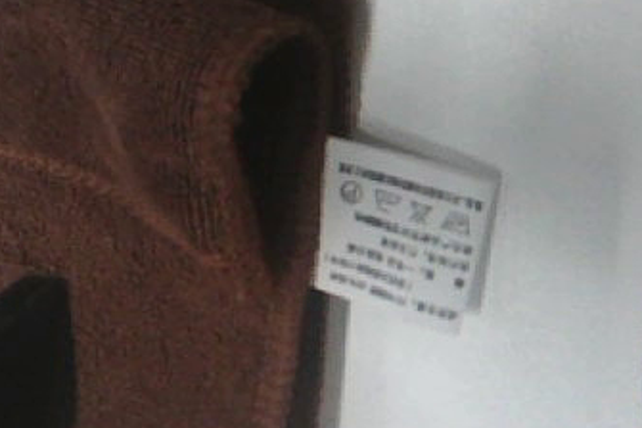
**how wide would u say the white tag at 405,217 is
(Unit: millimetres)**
25 mm

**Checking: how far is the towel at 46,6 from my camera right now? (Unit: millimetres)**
145 mm

